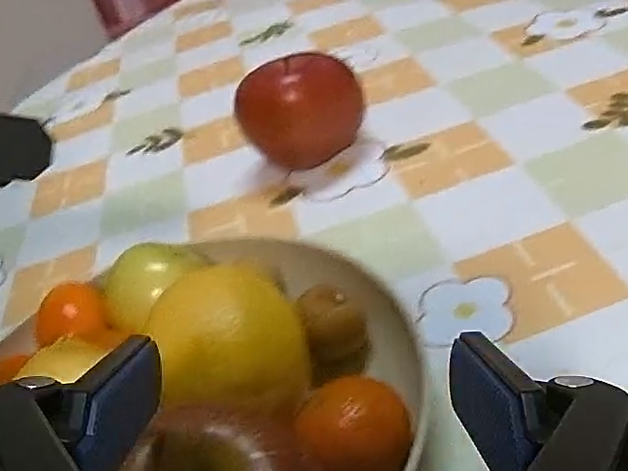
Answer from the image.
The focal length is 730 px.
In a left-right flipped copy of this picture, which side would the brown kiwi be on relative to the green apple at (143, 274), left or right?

left

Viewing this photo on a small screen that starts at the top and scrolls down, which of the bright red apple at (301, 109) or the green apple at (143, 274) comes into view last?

the green apple

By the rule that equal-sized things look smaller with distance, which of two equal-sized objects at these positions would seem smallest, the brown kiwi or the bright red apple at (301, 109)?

the bright red apple

